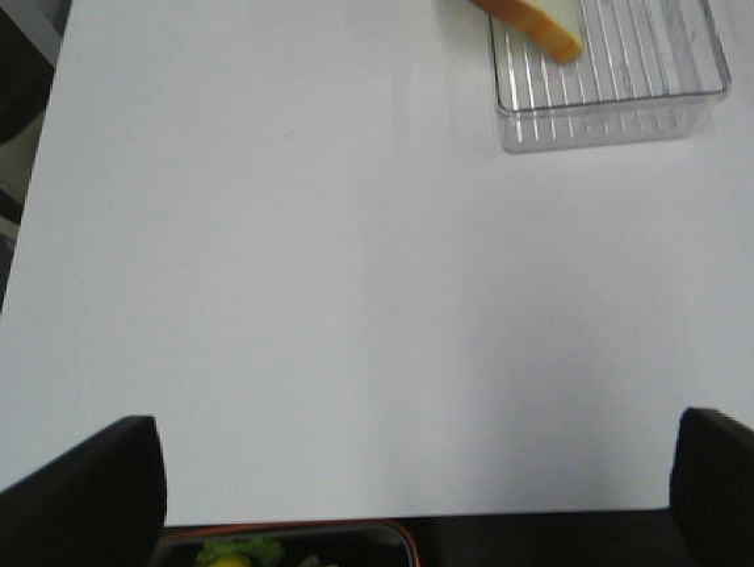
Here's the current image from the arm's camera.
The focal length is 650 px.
fingertips—the tray near (652,71) distance, in m? Leave out the unit.

0.388

fingertips—the slice near (549,23) distance, in m? Leave out the unit.

0.354

